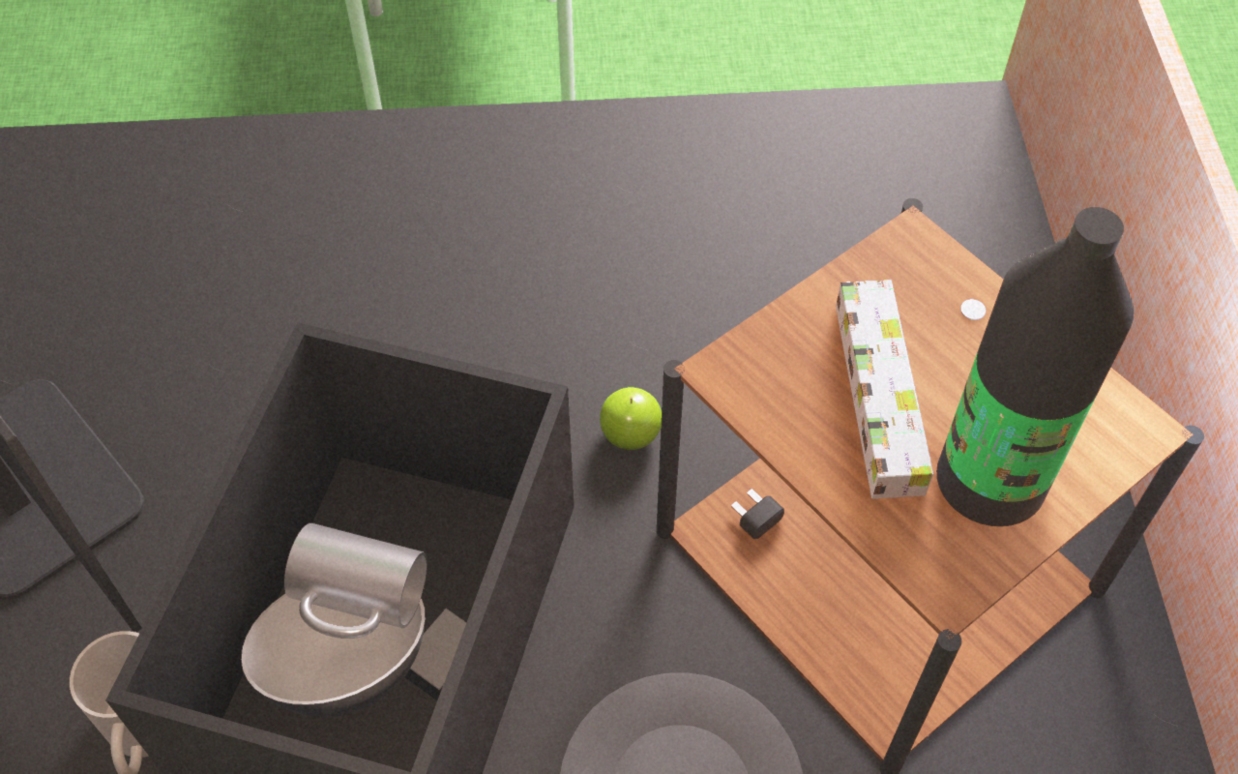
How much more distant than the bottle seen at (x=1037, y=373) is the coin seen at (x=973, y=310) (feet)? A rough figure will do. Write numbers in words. one foot
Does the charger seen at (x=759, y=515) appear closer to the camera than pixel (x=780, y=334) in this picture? no
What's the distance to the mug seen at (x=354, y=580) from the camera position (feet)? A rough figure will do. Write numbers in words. four feet
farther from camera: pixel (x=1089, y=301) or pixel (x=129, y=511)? pixel (x=129, y=511)
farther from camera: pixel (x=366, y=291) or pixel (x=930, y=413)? pixel (x=366, y=291)
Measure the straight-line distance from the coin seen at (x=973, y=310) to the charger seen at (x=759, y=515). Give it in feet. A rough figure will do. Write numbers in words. one foot
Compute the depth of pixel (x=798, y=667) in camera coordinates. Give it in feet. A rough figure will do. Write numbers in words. four feet
